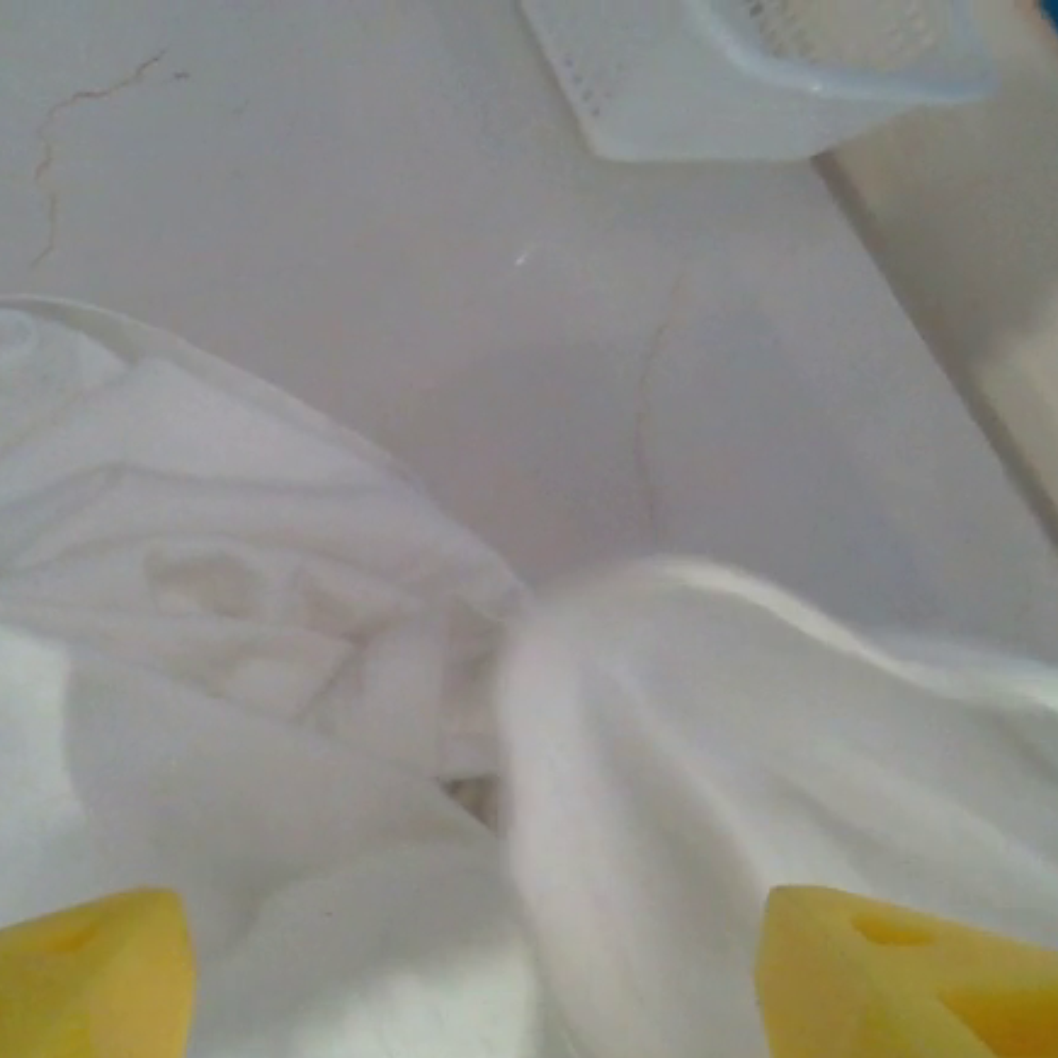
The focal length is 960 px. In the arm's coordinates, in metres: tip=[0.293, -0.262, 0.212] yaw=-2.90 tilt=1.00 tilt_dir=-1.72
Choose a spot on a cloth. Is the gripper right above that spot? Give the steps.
Cloth: at (61, 619)
Going straight down, the gripper lands at: (91, 997)
Gap right in the image ≈ -0.029 m
Gap up in the image ≈ 0.079 m
Image right, in the arm's axes = (cos(yaw), sin(yaw)) = (cos(-2.90), sin(-2.90)) = (-0.971, -0.239)
Image up, in the arm's axes = (-sin(yaw), cos(yaw)) = (0.239, -0.971)
Move = gap right × image right + gap up × image up = -0.029 × (-0.971, -0.239) + 0.079 × (0.239, -0.971) = (0.047, -0.070) m
Target = tip + move = (0.293, -0.262) + (0.047, -0.070) = (0.340, -0.332) m
Length of the move = √(0.047² + (-0.070)²) = 0.084 m
Lined up (within 0.02 m)? 0.084 ≥ 0.02, so no
